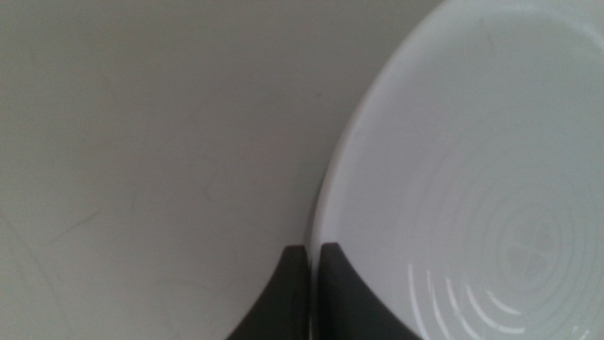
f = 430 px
Question: What is the direct line distance between the spot at (40, 145) and the spot at (260, 96)? Measure in m.
Answer: 0.086 metres

Question: If I'm looking through this camera, how far away is the spot at (217, 233)? Measure in m.
Answer: 0.173 metres

Question: So how far is the spot at (105, 222) from the spot at (217, 233)? Measure in m.
Answer: 0.042 metres

